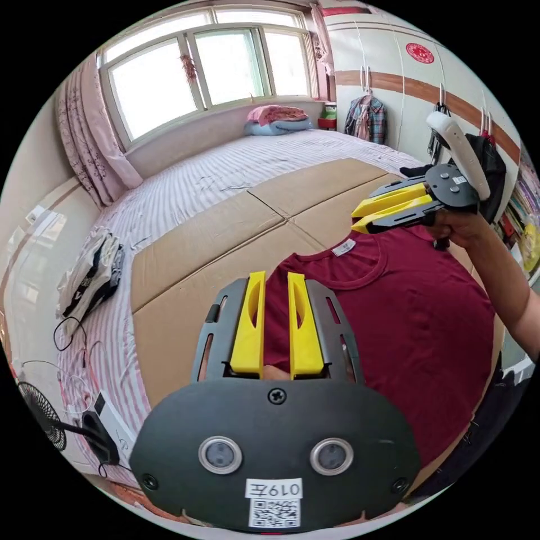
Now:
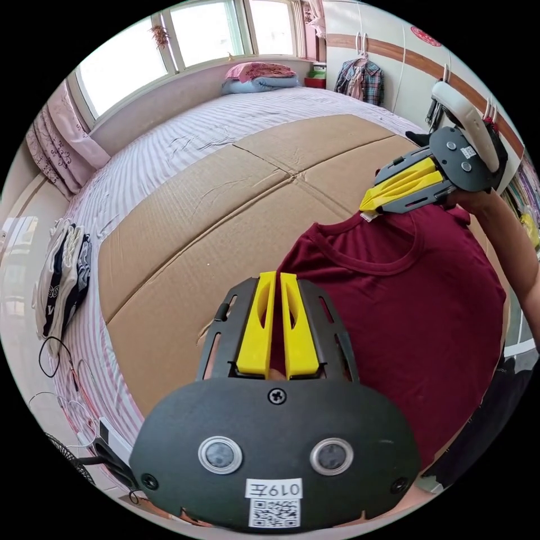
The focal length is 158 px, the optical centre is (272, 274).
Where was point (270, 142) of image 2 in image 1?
[275, 190]
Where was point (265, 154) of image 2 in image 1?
[269, 201]
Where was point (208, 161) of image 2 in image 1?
[227, 204]
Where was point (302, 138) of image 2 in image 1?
[300, 186]
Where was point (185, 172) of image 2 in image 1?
[209, 210]
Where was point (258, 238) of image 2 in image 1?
[255, 263]
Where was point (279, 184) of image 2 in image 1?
[276, 226]
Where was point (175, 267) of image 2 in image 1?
[196, 277]
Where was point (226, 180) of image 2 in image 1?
[239, 220]
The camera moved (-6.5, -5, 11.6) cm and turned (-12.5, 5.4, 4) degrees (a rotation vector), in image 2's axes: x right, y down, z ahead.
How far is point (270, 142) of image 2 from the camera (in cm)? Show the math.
Same point in image 1: (275, 190)
Lens distortion: too large to triangulate
Estimated depth ≈ 41.9 cm
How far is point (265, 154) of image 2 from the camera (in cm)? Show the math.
Same point in image 1: (269, 201)
Lens distortion: too large to triangulate
Estimated depth ≈ 39.1 cm
